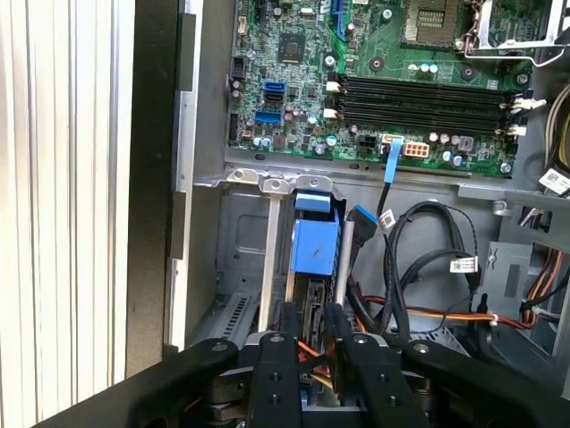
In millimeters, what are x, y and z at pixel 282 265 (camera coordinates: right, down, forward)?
(-1, 27, 186)

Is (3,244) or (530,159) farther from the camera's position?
(3,244)

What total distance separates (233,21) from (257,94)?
6.2 centimetres

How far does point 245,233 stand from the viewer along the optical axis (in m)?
0.34

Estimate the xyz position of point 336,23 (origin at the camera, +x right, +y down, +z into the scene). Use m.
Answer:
(0.042, -0.155, 0.289)

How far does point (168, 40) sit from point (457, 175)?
10.31 inches

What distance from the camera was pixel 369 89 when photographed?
0.962 feet

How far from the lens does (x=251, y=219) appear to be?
0.34 meters

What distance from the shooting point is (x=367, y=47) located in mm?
294

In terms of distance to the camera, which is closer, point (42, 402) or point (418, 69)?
point (418, 69)

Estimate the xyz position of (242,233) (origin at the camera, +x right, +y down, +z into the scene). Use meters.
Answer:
(-0.041, 0.018, 0.337)

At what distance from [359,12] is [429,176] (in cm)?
15.1

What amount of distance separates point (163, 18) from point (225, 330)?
0.20 metres

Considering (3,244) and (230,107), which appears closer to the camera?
(230,107)

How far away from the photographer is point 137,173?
0.523 feet

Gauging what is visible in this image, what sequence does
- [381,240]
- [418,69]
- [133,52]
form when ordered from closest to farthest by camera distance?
[133,52] < [418,69] < [381,240]

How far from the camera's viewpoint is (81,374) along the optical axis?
0.38 m

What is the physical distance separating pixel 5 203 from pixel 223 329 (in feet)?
0.91

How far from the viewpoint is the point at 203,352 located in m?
0.11

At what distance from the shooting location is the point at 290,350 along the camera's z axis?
4.18 inches

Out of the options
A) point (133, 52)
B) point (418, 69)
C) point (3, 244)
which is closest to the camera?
point (133, 52)

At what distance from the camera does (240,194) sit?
1.089ft

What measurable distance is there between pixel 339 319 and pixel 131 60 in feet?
0.47
